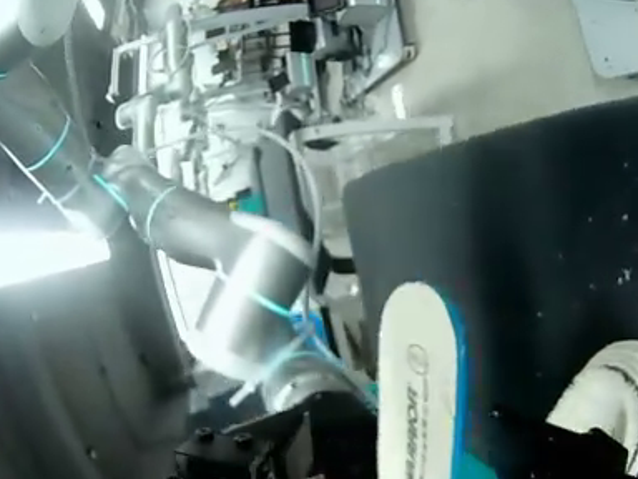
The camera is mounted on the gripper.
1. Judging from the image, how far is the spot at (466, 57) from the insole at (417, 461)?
147 cm
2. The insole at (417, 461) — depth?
12 cm
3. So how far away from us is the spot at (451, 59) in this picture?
130 cm
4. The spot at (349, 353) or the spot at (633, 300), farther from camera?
The spot at (349, 353)
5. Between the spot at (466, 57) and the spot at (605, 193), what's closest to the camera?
The spot at (605, 193)
